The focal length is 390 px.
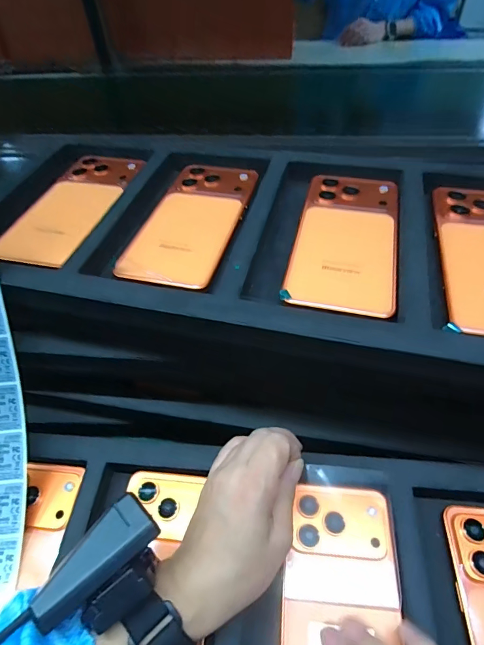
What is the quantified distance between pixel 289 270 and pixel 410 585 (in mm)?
222

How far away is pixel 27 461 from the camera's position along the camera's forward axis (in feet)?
0.976

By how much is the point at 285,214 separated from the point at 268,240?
3.7 centimetres

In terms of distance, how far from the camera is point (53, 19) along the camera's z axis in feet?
3.898

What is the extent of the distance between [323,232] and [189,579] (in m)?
0.252

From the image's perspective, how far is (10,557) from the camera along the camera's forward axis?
0.901ft

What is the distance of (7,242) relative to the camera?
12.87 inches

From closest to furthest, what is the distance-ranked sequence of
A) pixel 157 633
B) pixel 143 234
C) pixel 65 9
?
pixel 157 633 < pixel 143 234 < pixel 65 9

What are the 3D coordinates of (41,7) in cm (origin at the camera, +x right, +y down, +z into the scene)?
(-58.9, -92.5, 115.8)

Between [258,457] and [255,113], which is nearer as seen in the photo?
[258,457]

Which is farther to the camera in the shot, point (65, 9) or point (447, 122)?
point (447, 122)

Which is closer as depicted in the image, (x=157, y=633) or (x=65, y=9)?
(x=157, y=633)

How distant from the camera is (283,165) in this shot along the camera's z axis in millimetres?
353

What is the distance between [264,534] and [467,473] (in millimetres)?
167

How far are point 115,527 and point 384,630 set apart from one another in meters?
0.181

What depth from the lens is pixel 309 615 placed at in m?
0.248

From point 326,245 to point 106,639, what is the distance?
276 millimetres

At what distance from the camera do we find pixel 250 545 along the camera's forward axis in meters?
0.226

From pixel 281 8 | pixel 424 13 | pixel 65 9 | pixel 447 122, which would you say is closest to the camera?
pixel 281 8

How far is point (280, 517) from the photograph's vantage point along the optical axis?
0.817 ft

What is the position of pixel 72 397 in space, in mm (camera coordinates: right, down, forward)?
(-145, 64, 334)

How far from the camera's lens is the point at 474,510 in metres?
0.284

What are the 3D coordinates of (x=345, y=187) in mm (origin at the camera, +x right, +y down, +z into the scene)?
(89, -117, 343)
